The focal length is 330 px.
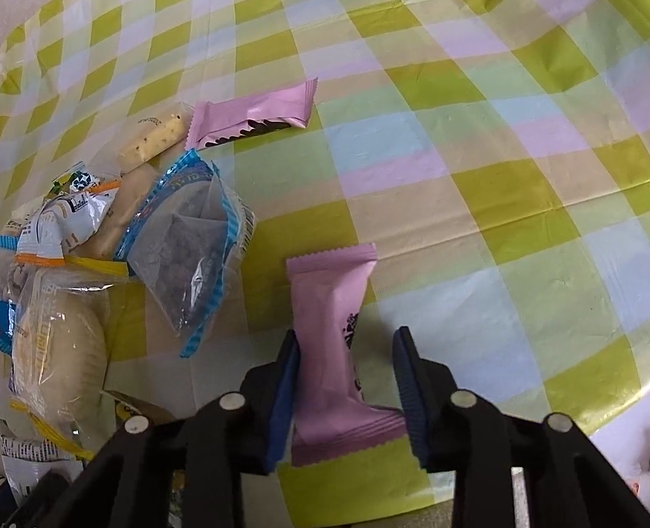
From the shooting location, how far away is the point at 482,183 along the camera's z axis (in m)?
0.151

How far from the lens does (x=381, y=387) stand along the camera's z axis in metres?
0.118

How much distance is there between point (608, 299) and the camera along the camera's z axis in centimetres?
11.3

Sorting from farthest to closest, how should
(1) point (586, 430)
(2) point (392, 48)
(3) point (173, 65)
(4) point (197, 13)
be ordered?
1. (4) point (197, 13)
2. (3) point (173, 65)
3. (2) point (392, 48)
4. (1) point (586, 430)

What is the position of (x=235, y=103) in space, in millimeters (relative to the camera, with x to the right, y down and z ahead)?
(-55, -96, 176)

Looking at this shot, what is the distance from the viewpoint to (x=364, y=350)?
4.94 inches

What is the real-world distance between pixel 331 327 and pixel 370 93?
0.161 meters

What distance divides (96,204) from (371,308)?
156mm

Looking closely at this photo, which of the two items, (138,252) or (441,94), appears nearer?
(138,252)

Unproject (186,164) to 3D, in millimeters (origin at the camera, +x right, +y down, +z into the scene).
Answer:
(-74, -52, 156)

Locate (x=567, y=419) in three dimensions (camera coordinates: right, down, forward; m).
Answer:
(0.060, 0.040, 0.059)

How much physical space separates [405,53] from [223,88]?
0.147 meters

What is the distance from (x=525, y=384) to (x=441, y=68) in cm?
21.1

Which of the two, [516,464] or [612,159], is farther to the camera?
[612,159]

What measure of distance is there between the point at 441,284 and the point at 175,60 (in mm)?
336

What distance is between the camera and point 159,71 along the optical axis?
0.269 m

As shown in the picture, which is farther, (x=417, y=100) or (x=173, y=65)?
(x=173, y=65)

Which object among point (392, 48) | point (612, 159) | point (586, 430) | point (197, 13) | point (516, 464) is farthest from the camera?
point (197, 13)

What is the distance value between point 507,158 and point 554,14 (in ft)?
0.558

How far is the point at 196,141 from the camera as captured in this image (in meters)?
0.187

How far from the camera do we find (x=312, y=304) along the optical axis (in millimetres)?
114

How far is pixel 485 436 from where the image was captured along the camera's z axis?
0.059 meters

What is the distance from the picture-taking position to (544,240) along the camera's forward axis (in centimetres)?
13.1
